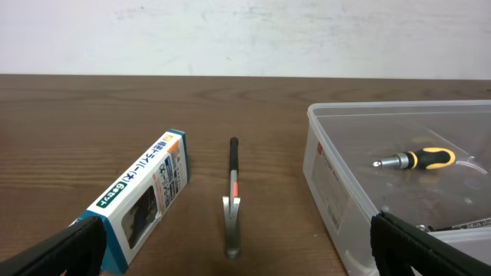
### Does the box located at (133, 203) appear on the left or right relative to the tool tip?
Left

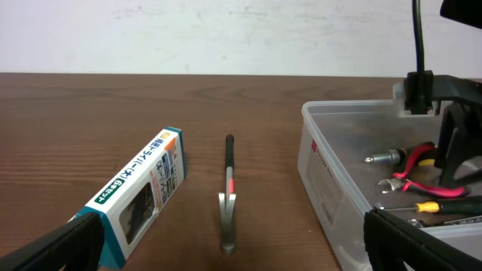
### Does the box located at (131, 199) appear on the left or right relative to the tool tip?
Left

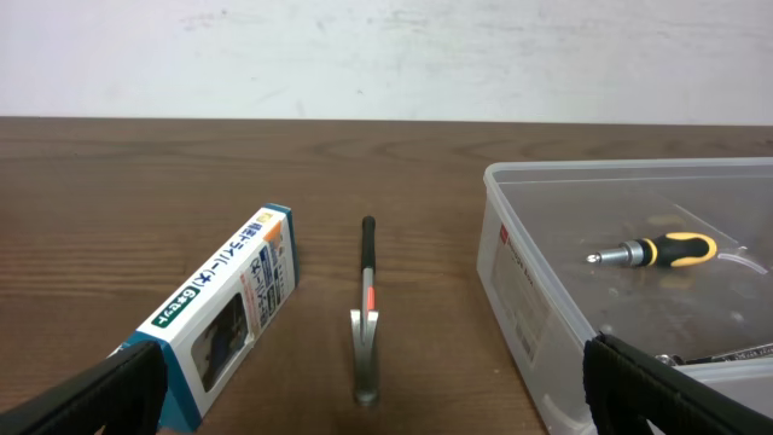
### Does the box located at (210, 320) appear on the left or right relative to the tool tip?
Left

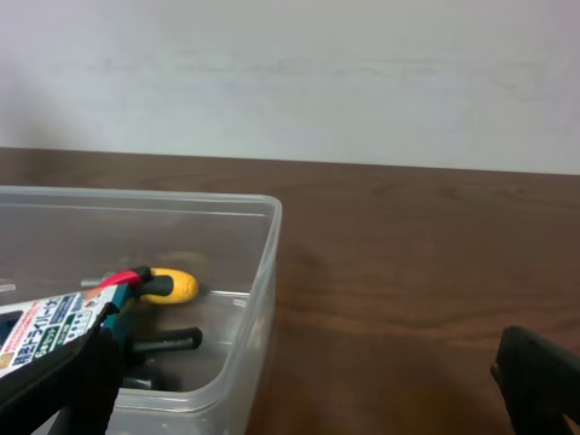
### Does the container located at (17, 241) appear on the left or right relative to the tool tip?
Left

